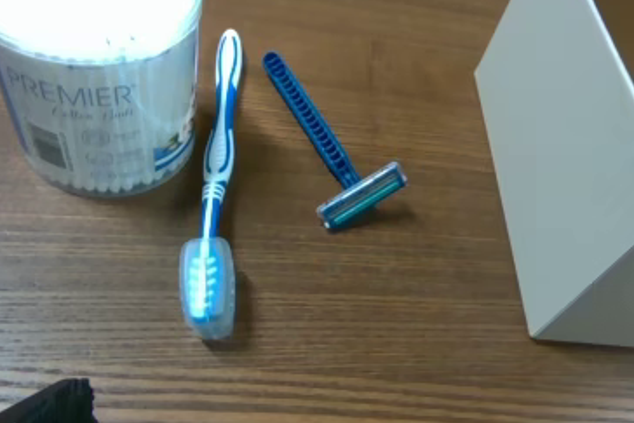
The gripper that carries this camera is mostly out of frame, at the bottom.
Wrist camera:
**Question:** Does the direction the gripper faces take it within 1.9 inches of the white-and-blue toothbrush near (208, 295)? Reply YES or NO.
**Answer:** NO

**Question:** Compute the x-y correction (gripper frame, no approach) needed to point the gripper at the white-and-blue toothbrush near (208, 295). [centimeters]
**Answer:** left: 5.9 centimeters / down: 4.7 centimeters

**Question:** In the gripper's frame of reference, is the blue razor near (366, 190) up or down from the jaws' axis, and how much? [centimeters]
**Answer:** down: 3.6 centimeters

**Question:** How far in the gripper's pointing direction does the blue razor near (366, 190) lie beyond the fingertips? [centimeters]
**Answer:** 16.8 centimeters

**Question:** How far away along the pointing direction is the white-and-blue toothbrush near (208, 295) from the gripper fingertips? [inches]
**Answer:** 3.9 inches

